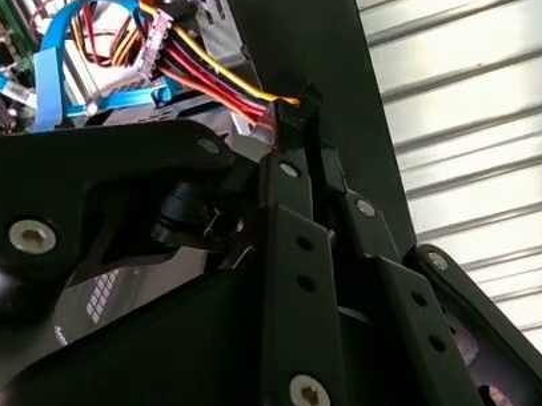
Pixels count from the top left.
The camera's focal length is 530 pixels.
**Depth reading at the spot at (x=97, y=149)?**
Close to 3.7 in.

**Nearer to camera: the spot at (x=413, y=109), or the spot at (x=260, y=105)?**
The spot at (x=260, y=105).

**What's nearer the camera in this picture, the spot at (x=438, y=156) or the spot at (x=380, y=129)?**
It looks like the spot at (x=380, y=129) is nearer.

